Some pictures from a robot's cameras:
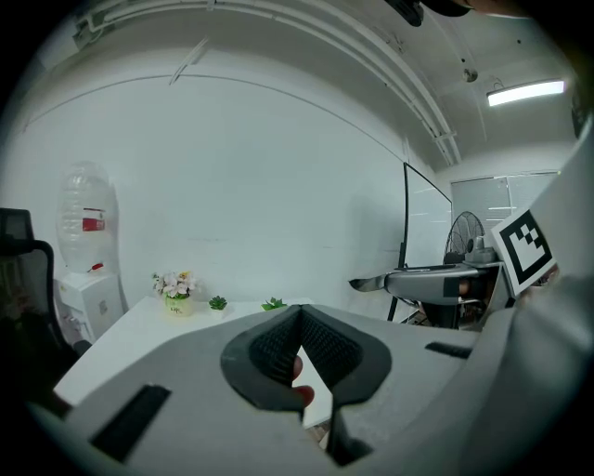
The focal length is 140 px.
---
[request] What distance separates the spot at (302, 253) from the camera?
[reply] The spot at (302, 253) lies at roughly 33.7 inches from the camera.
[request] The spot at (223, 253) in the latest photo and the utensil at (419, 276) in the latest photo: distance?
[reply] Between the spot at (223, 253) in the latest photo and the utensil at (419, 276) in the latest photo, the distance is 29.9 inches.
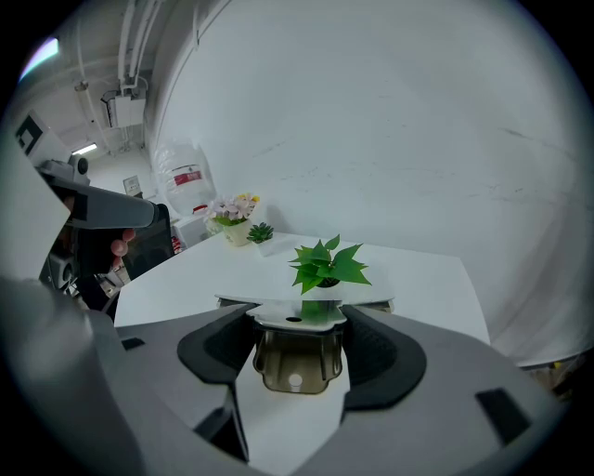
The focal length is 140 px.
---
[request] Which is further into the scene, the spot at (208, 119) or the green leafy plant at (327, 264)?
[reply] Of the spot at (208, 119) and the green leafy plant at (327, 264), the more distant from the viewpoint is the spot at (208, 119).
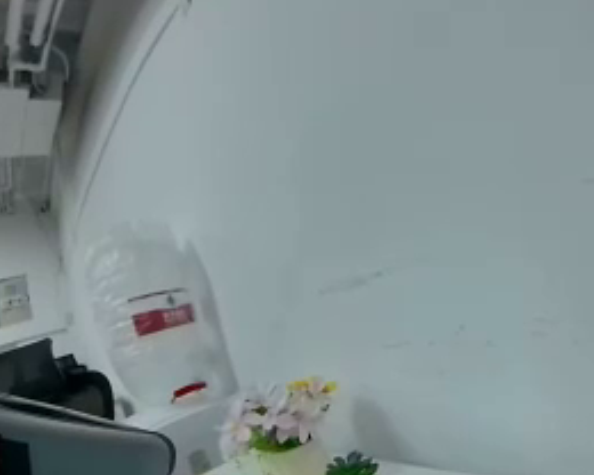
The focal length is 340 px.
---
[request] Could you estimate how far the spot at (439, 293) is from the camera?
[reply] The distance from the camera to the spot at (439, 293) is 18.1 inches.
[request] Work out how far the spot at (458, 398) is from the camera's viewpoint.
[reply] The range from the camera to the spot at (458, 398) is 16.8 inches.
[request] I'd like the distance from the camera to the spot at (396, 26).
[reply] The spot at (396, 26) sits 20.8 inches from the camera.
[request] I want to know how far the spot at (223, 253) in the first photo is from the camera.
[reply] The depth at the spot at (223, 253) in the first photo is 26.5 inches.
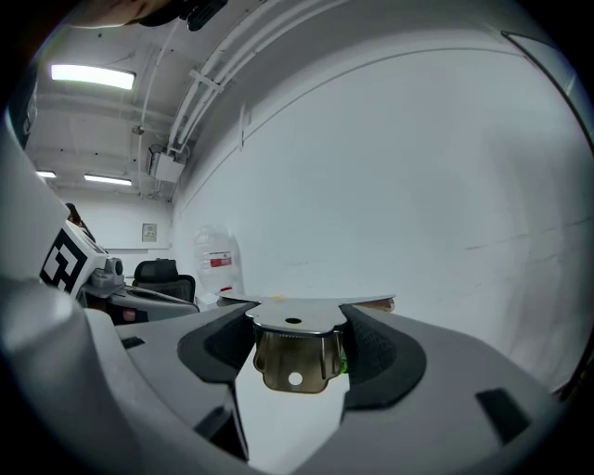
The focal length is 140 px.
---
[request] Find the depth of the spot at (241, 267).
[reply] The distance from the camera to the spot at (241, 267) is 39.6 inches.
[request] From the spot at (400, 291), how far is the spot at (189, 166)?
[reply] The segment joining the spot at (400, 291) and the spot at (189, 166) has a length of 150.7 inches.
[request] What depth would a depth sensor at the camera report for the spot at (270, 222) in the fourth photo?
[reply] The depth of the spot at (270, 222) in the fourth photo is 32.8 inches.
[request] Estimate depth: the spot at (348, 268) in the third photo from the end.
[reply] The depth of the spot at (348, 268) in the third photo from the end is 6.8 inches.
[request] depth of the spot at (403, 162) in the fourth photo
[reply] In camera coordinates, the spot at (403, 162) in the fourth photo has a depth of 16.8 inches.
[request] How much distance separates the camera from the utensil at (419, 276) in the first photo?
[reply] From the lens, the utensil at (419, 276) in the first photo is about 4.3 inches away.
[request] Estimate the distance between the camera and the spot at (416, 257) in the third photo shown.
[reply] Seen from the camera, the spot at (416, 257) in the third photo shown lies at a depth of 19.3 inches.
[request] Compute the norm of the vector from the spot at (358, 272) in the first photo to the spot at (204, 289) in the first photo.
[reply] distance from the spot at (358, 272) in the first photo to the spot at (204, 289) in the first photo is roughly 41.8 inches
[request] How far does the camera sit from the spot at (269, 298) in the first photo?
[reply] Measured from the camera, the spot at (269, 298) in the first photo is 30.6 inches away.
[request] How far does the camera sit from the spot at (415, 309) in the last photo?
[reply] In camera coordinates, the spot at (415, 309) in the last photo has a depth of 15.2 inches.
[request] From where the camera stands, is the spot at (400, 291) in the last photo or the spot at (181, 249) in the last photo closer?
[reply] Measured from the camera, the closer of the spot at (400, 291) in the last photo and the spot at (181, 249) in the last photo is the spot at (400, 291) in the last photo.
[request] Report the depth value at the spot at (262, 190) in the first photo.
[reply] The spot at (262, 190) in the first photo appears at a camera distance of 29.3 inches.
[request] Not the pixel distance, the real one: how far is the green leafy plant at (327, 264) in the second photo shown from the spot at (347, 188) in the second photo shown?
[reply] Taking depth into account, the green leafy plant at (327, 264) in the second photo shown and the spot at (347, 188) in the second photo shown are 10.6 inches apart.
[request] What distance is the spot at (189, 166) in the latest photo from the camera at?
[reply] Measured from the camera, the spot at (189, 166) in the latest photo is 95.5 inches away.
